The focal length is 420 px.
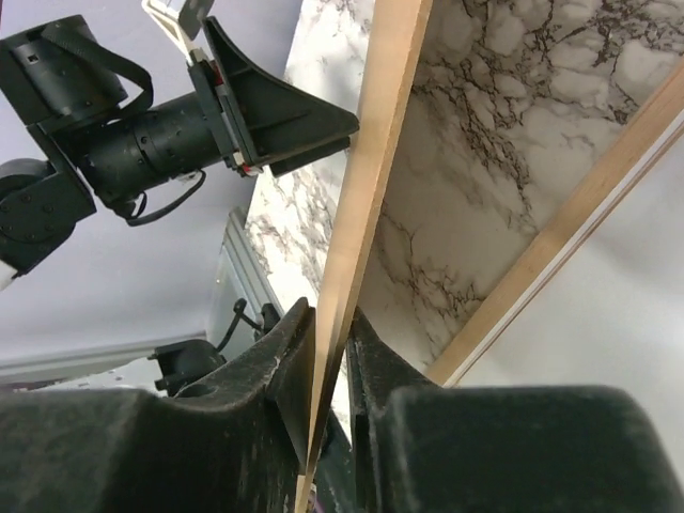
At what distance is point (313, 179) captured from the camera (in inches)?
17.76

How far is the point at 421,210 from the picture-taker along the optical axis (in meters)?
0.317

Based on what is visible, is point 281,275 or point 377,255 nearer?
point 377,255

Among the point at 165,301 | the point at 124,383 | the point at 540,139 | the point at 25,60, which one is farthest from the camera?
the point at 165,301

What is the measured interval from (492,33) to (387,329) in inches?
9.02

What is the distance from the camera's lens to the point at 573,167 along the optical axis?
0.221m

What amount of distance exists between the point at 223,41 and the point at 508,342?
0.266m

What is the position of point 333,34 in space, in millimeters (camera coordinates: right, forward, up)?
(-11, 410, 221)

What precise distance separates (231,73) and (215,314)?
0.549m

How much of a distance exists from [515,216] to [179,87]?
1.458ft

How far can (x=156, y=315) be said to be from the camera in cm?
74.0

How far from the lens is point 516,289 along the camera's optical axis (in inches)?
9.83

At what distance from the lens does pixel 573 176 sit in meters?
0.221

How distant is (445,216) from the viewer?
297mm

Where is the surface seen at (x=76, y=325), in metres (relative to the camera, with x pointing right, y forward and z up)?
(-0.438, 0.674, -0.107)

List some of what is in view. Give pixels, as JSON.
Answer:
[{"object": "thin board", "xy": [369, 182]}]

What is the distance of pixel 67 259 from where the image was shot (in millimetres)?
600

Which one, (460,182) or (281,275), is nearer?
(460,182)
